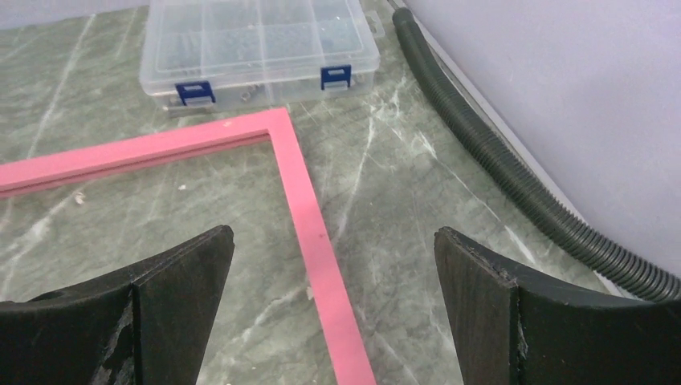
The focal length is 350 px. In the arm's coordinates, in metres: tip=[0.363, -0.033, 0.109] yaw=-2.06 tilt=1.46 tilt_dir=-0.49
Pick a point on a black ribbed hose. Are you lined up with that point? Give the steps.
Black ribbed hose: pixel (646, 281)
Going straight down, the gripper lands at: (336, 293)
Offset right in the image ~ 0.206 m
Offset up in the image ~ 0.011 m
Image right, in the arm's axes = (cos(yaw), sin(yaw)) = (cos(-2.06), sin(-2.06)) = (-0.470, -0.883)
Image up, in the arm's axes = (-sin(yaw), cos(yaw)) = (0.883, -0.470)
Move = offset right * image right + offset up * image up = 0.206 * (-0.470, -0.883) + 0.011 * (0.883, -0.470) = (-0.087, -0.187) m
Target = tip + move = (0.363, -0.033) + (-0.087, -0.187) = (0.276, -0.220) m
Length of the move = sqrt((-0.087)**2 + (-0.187)**2) = 0.206 m
Lined up (within 0.02 m)? 0.206 >= 0.02, so no
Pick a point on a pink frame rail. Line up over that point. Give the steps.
Pink frame rail: pixel (36, 174)
Going straight down, the gripper lands at: (336, 293)
Offset right in the image ~ -0.228 m
Offset up in the image ~ 0.086 m
Image right, in the arm's axes = (cos(yaw), sin(yaw)) = (cos(-2.06), sin(-2.06)) = (-0.470, -0.883)
Image up, in the arm's axes = (-sin(yaw), cos(yaw)) = (0.883, -0.470)
Move = offset right * image right + offset up * image up = -0.228 * (-0.470, -0.883) + 0.086 * (0.883, -0.470) = (0.183, 0.161) m
Target = tip + move = (0.363, -0.033) + (0.183, 0.161) = (0.546, 0.128) m
Length of the move = sqrt(0.183**2 + 0.161**2) = 0.244 m
Lined up before moving (within 0.02 m)? 0.244 >= 0.02, so no
